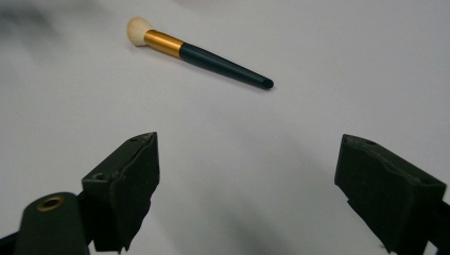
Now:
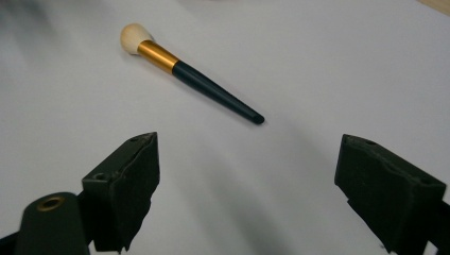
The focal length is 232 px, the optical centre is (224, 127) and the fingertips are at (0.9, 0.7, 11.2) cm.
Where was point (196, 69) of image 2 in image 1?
[201, 48]
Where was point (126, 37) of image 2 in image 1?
[133, 27]
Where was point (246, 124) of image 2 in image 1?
[255, 91]
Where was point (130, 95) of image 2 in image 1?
[139, 79]
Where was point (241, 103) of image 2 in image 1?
[248, 71]
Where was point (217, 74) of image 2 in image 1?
[222, 52]
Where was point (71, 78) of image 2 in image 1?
[78, 70]
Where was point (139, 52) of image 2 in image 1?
[145, 41]
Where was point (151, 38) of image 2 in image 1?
[155, 29]
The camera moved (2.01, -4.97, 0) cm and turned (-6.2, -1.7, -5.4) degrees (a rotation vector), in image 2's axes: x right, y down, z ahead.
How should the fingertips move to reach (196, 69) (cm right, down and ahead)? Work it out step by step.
In image 1: (201, 48)
Lens distortion: small
With the camera's turn undone = (201, 48) rotated by (6.2, 1.7, 5.4) degrees = (216, 17)
Disparity in y = 17 - 69 = -52 px
Pixels from centre = 17 - 127 = -110 px
Depth = (focal length * move down - pixels from centre * move ahead) / disparity = (232 * (-4.97) - (-110) * 0) / (-52) = (-1153.04 - 0) / (-52) = -1153.04 / (-52) = 22.2 cm
Right of the camera = (x - centre x) * depth / focal length = (196 - 224) * 22.2 / 232 = -2.7 cm
Down from the camera = (y - centre y) * depth / focal length = (69 - 127) * 22.2 / 232 = -5.5 cm
From the fingertips = (right, down, depth) - fingertips = (-2.7, -5.5, 22.2) - (0.9, 0.7, 11.2) = (-3.6, -6.2, 11.0) cm
Between the fingers? no
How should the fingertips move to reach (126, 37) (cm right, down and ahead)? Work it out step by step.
In image 1: (133, 27)
Lens distortion: small
With the camera's turn undone = (133, 27) rotated by (6.2, 1.7, 5.4) degrees = (147, -11)
Disparity in y = -11 - 37 = -48 px
Pixels from centre = -11 - 127 = -138 px
Depth = (focal length * move down - pixels from centre * move ahead) / disparity = (232 * (-4.97) - (-138) * 0) / (-48) = (-1153.04 - 0) / (-48) = -1153.04 / (-48) = 24.0 cm
Right of the camera = (x - centre x) * depth / focal length = (126 - 224) * 24.0 / 232 = -10.1 cm
Down from the camera = (y - centre y) * depth / focal length = (37 - 127) * 24.0 / 232 = -9.3 cm
From the fingertips = (right, down, depth) - fingertips = (-10.1, -9.3, 24.0) - (0.9, 0.7, 11.2) = (-11.0, -10.0, 12.8) cm
Between the fingers? no
